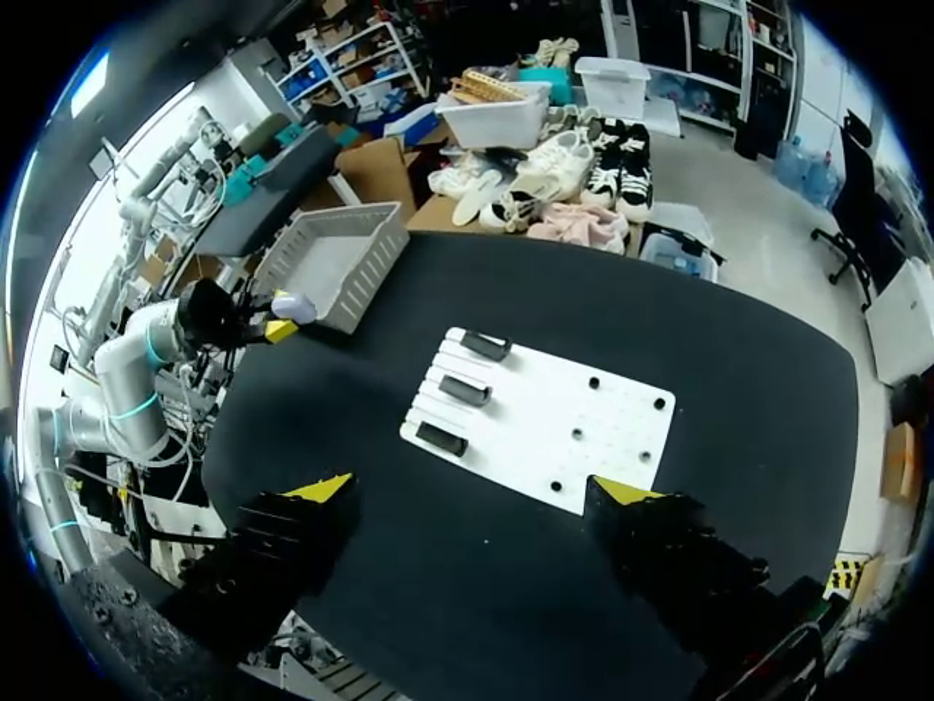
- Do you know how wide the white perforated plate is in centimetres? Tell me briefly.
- 15.9 centimetres, roughly.
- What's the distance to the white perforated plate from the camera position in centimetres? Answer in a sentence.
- It's roughly 32.6 centimetres from the lens.
